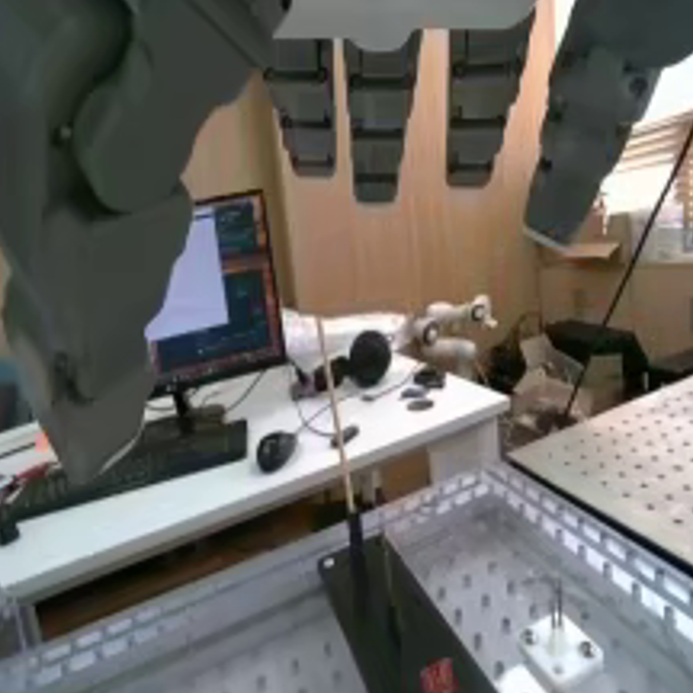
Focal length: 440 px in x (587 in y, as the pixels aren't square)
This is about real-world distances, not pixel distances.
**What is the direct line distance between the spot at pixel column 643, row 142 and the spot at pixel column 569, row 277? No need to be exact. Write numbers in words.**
seventy-four centimetres

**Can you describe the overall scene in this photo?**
Dark robotic fingers hang into view from the top and left of a workspace. Behind them is a desk with a computer and its accessories, and in the foreground a see-through plastic container holds a flat base with a thin stick standing up from it. Wood-toned walls and a window with blinds are in the background.

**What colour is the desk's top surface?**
White

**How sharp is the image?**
Somewhat blurry and low in resolution

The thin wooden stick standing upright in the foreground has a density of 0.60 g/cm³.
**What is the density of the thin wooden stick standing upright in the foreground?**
The stick's density is 0.60 g/cm³.

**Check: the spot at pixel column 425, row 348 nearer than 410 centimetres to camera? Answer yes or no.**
yes

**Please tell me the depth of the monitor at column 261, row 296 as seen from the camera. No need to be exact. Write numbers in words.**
one hundred three centimetres

